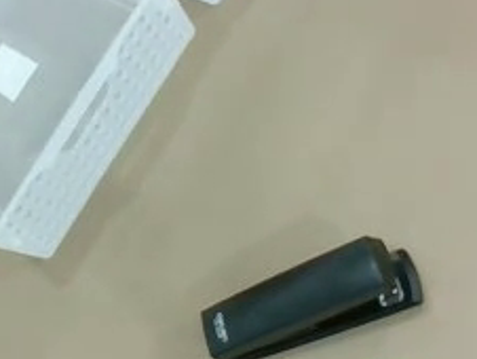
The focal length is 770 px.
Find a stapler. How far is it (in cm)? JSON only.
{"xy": [315, 300], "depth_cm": 38.2}
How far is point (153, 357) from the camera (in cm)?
46.9
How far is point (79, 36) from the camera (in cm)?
58.1
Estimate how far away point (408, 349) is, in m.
0.40
